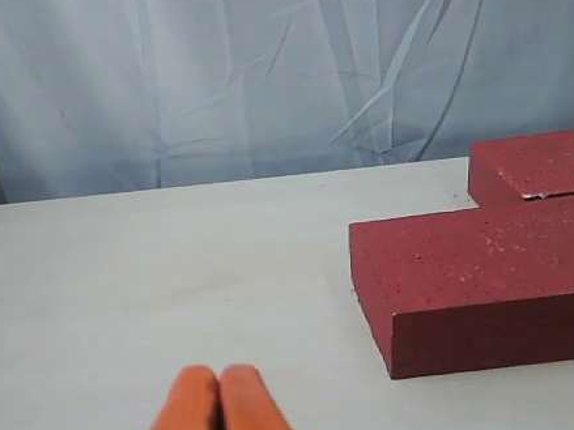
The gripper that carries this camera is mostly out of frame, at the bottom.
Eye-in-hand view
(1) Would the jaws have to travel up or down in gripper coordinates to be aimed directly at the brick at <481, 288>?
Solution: down
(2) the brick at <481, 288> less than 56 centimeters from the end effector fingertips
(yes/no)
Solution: yes
